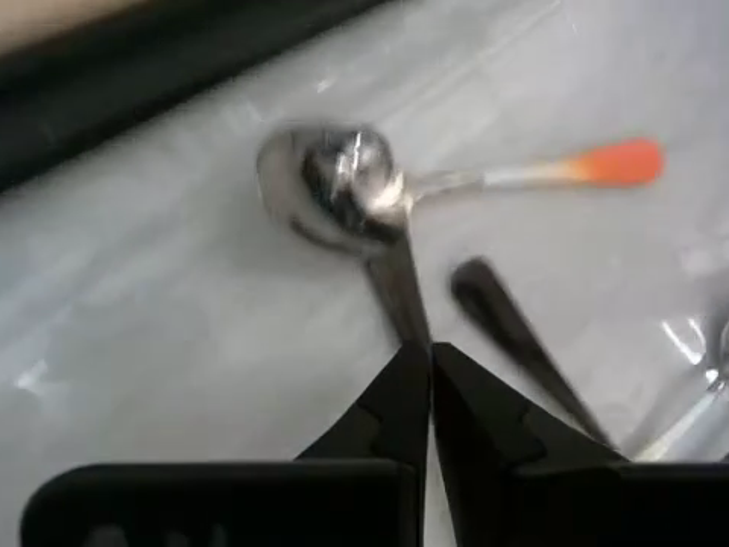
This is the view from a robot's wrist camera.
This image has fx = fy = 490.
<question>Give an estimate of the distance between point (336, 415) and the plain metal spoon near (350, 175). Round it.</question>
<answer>Around 6 cm, point to point.</answer>
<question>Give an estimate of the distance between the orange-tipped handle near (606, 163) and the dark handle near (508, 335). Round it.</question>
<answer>Around 8 cm, point to point.</answer>
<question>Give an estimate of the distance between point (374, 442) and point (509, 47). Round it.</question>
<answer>Around 16 cm, point to point.</answer>
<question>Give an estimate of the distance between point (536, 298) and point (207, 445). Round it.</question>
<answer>Around 11 cm, point to point.</answer>
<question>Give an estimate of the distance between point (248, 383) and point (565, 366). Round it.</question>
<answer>Around 10 cm, point to point.</answer>
